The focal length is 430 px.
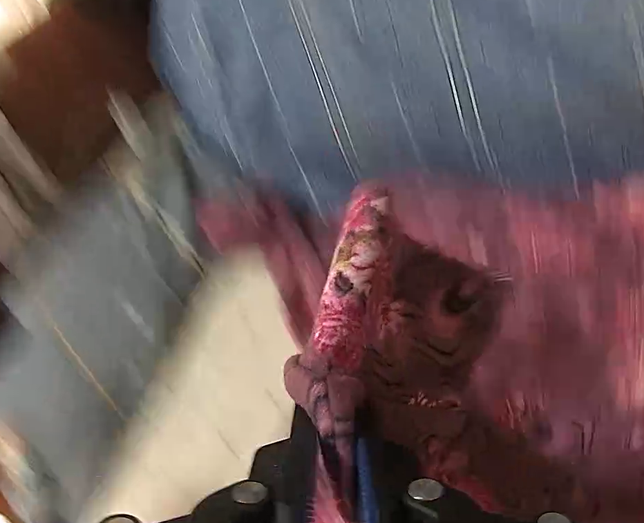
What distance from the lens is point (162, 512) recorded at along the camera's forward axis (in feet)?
0.848

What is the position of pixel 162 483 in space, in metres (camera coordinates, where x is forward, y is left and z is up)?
(0.280, 0.125, -0.170)

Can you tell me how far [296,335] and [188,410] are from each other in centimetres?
11.1

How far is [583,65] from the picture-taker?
24.7cm

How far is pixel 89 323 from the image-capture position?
1.473 feet

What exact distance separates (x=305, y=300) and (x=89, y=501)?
282mm

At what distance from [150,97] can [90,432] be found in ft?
1.691

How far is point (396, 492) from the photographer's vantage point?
0.076m

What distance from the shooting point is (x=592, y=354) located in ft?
0.571

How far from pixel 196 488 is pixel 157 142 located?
495mm

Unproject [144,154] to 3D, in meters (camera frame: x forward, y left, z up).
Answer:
(0.580, 0.262, 0.163)

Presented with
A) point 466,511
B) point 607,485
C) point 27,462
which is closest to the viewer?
point 466,511

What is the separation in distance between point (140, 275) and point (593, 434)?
0.475 meters

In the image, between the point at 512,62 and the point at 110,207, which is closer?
the point at 512,62

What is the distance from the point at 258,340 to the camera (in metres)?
0.343

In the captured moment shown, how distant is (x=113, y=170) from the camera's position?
58.7 cm

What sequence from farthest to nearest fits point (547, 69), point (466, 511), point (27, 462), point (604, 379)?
1. point (27, 462)
2. point (547, 69)
3. point (604, 379)
4. point (466, 511)

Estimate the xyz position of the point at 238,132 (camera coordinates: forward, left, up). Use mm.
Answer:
(519, 106, 165)

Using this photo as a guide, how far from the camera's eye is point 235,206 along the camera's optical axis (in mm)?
515

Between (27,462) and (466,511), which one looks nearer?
(466,511)

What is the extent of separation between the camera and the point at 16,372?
0.413 metres

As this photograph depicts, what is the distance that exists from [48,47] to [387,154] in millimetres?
596

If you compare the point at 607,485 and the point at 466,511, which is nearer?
the point at 466,511
